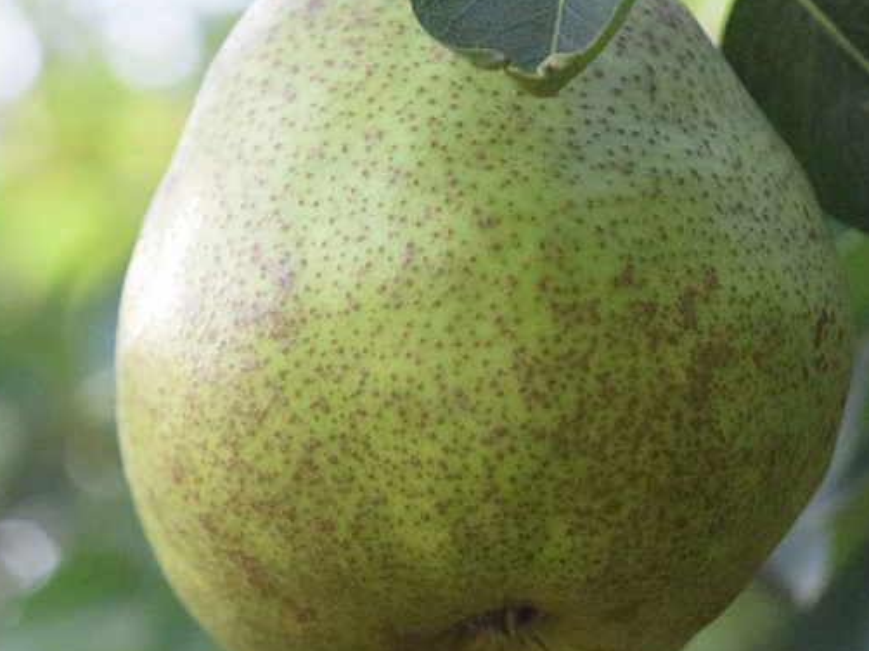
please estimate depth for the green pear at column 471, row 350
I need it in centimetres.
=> About 23 centimetres
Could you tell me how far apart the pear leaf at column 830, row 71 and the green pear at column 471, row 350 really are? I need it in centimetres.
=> About 6 centimetres
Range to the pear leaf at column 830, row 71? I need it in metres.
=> About 0.27 metres
